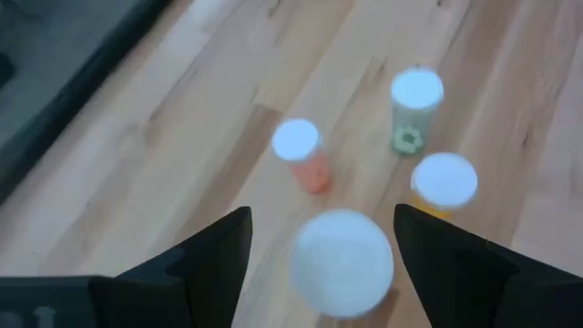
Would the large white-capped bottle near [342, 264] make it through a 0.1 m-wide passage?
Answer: yes
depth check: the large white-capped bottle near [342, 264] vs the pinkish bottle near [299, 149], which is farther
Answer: pinkish bottle
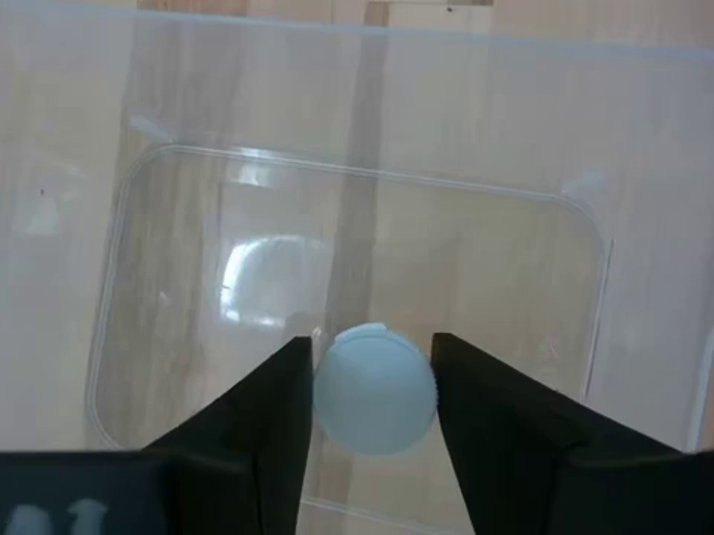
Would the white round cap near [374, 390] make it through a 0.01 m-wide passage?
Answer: no
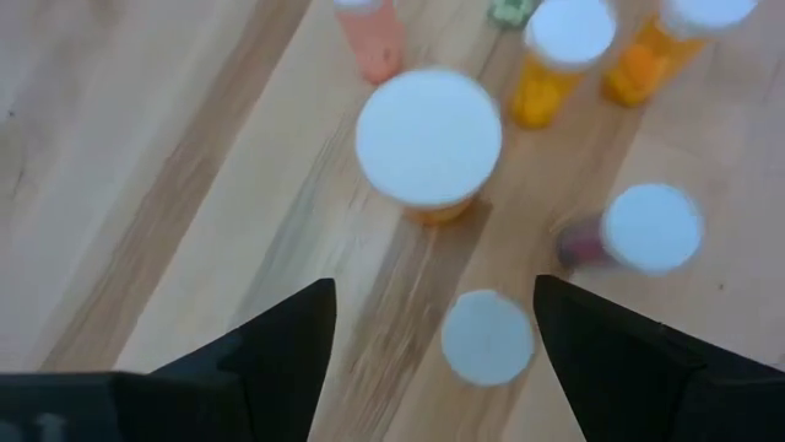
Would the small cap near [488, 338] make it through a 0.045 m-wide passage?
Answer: yes
